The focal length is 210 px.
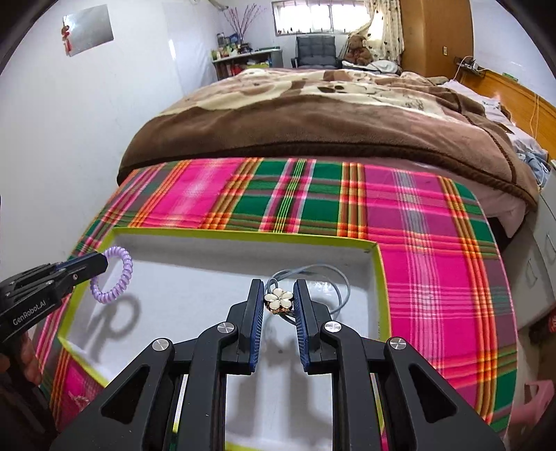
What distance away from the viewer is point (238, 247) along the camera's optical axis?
0.584 feet

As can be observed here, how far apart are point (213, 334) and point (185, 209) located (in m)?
0.216

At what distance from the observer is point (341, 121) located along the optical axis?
1.710 feet

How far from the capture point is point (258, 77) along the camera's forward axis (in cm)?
101.8

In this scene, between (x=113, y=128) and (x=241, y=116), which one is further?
(x=113, y=128)

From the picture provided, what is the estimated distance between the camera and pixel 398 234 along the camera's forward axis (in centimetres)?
18.7

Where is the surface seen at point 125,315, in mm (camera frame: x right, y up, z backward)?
(-148, -81, -160)

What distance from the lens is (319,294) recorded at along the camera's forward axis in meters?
0.159

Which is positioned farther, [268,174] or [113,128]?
[113,128]

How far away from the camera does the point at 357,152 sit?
1.642 ft

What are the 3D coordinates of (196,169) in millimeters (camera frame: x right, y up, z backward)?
(-126, 102, -314)

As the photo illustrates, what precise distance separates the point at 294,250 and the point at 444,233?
166mm

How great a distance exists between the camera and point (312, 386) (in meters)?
0.114

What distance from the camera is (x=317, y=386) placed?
0.373ft

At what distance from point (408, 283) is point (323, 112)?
1.903 ft

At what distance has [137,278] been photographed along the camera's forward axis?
0.618ft

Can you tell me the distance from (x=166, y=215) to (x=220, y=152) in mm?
392

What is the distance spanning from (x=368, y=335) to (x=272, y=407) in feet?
0.277

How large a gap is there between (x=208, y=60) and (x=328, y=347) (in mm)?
2776

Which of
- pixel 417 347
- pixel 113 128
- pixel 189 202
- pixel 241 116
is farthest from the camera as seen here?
pixel 113 128

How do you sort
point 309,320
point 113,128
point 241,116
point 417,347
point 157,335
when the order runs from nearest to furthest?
point 309,320 < point 417,347 < point 157,335 < point 241,116 < point 113,128

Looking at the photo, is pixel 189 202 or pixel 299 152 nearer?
pixel 189 202

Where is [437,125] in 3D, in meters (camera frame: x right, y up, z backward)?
(0.537, 0.359, -0.490)
